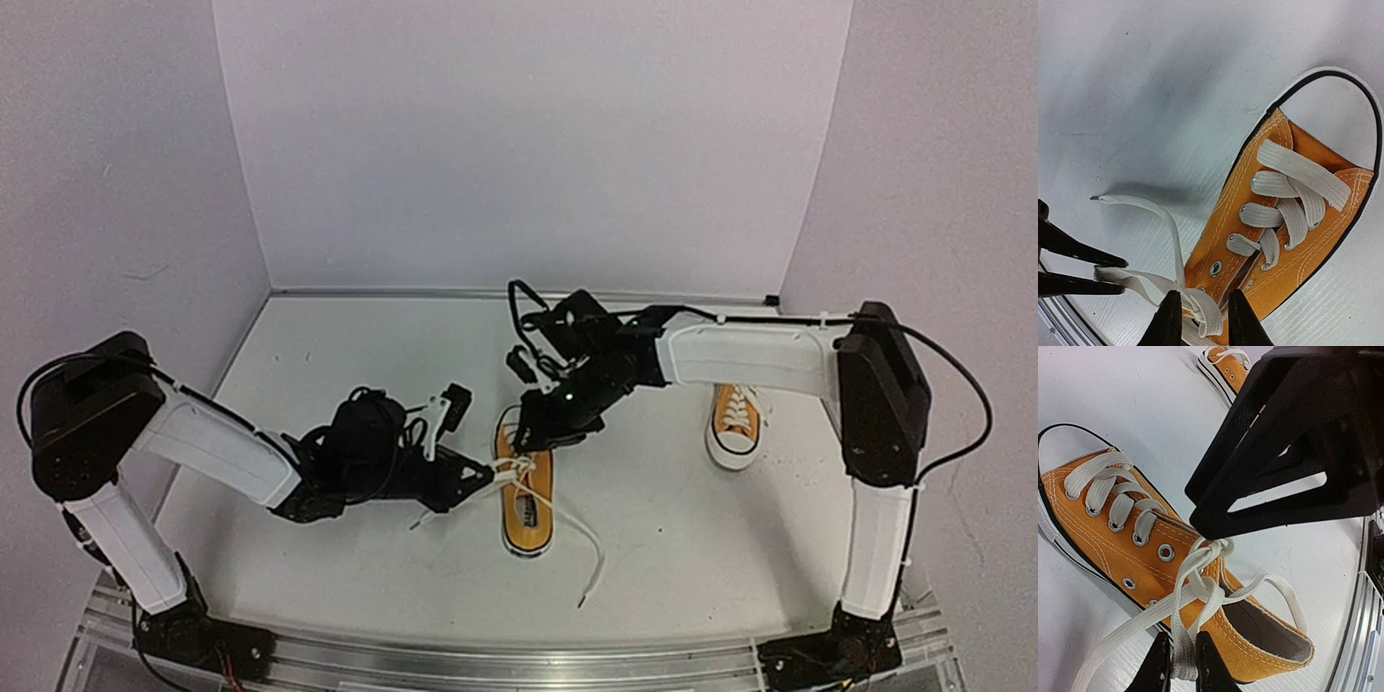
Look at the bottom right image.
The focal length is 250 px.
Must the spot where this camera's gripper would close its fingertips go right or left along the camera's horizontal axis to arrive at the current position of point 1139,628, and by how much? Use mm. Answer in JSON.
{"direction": "left", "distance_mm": 29}

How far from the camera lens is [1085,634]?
134 millimetres

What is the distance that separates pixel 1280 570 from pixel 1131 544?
0.19m

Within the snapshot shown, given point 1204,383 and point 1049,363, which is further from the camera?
point 1204,383

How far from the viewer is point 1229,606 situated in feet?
0.45

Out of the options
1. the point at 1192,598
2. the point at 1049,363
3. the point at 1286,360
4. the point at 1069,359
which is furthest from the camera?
the point at 1069,359

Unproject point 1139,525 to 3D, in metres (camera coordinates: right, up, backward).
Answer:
(-0.040, -0.003, -0.132)

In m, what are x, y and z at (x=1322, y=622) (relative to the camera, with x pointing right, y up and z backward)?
(0.141, -0.127, -0.267)

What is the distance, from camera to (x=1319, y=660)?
236mm

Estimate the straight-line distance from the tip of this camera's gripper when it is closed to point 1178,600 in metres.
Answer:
0.02

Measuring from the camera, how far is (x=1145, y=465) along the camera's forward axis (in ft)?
0.76

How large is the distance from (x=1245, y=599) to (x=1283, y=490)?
23.8 cm

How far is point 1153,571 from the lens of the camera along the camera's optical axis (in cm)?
13.1

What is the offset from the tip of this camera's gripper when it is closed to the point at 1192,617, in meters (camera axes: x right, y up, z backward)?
(0.000, -0.005, -0.036)

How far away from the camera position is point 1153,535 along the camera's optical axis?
0.13 m

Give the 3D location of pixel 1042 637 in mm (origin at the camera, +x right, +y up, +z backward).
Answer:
(-103, -76, -116)

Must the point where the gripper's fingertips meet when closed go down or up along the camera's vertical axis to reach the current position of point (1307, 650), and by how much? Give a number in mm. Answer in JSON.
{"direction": "down", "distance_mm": 34}

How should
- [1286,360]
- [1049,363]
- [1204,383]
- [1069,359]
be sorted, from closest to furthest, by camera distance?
1. [1286,360]
2. [1049,363]
3. [1069,359]
4. [1204,383]

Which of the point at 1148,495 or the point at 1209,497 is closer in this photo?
the point at 1209,497

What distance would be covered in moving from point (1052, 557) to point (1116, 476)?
74 mm

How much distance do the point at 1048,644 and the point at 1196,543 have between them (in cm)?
11.5

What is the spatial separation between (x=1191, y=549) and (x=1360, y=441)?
0.09m

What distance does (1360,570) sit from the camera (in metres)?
0.38

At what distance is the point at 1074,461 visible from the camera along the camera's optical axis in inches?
5.47

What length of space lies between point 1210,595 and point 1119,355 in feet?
1.25

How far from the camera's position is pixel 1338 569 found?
343mm

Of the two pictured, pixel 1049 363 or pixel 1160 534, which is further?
pixel 1049 363
